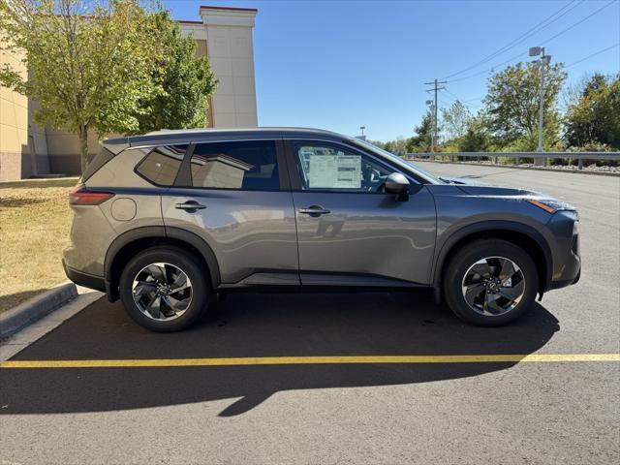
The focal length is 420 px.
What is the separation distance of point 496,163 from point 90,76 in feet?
90.6

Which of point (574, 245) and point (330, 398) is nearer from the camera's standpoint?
point (330, 398)

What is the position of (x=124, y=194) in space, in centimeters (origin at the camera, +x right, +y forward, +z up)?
(-165, 376, 34)

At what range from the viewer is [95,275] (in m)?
3.85

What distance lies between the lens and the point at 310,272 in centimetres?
379

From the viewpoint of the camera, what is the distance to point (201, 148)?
3.85m

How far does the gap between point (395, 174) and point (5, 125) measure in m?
23.5

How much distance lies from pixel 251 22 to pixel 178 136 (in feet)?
102

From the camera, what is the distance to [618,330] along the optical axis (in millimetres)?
3766

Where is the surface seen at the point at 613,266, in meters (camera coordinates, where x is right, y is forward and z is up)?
(4.06, 5.64, -0.46)

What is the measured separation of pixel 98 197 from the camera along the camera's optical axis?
12.4 ft

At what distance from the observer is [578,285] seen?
502 cm

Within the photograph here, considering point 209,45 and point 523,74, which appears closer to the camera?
point 209,45

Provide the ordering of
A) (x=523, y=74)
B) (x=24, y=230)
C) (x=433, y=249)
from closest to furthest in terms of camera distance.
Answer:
(x=433, y=249) < (x=24, y=230) < (x=523, y=74)

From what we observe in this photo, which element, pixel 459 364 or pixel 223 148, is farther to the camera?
pixel 223 148

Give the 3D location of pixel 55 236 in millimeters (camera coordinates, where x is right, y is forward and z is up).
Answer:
(-4658, 7738, -80)

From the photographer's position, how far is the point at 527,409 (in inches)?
106

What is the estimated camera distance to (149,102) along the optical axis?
754 inches

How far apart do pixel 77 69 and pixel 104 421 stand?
37.4 ft

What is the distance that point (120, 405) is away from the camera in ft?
9.22

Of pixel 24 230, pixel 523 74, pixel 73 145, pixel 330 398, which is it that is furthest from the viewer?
pixel 523 74

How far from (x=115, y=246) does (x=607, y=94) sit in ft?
153

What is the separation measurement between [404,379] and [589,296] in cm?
284
